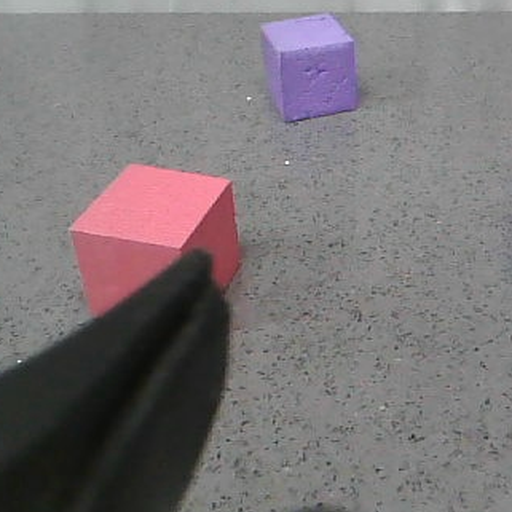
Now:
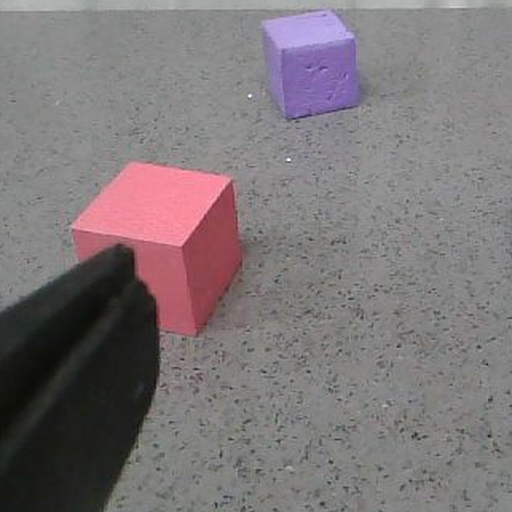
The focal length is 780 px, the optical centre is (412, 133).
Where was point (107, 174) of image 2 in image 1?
[106, 176]
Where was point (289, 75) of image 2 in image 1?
[288, 78]
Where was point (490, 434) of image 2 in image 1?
[487, 436]
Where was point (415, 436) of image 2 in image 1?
[412, 437]
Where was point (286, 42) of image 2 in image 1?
[285, 45]
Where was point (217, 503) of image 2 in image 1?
[215, 503]
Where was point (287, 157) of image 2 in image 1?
[286, 159]
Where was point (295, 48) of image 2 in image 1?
[294, 51]
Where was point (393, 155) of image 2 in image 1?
[391, 158]
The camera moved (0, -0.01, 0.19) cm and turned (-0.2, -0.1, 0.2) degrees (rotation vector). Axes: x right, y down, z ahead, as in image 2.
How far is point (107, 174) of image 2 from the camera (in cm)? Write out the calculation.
Match in image 1: (106, 176)
Lens distortion: small
With the camera's turn undone = (106, 176) rotated by (0.2, 0.1, -0.2) degrees = (108, 174)
Disparity in x = 108 - 107 = 1 px, too small to triangulate
Depth ≈ 53.6 cm
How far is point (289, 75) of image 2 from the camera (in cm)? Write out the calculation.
Match in image 1: (288, 78)
Lens distortion: small
With the camera's turn undone = (288, 78) rotated by (0.2, 0.1, -0.2) degrees = (289, 76)
Disparity in y = 76 - 75 = 1 px, too small to triangulate
Depth ≈ 57.9 cm
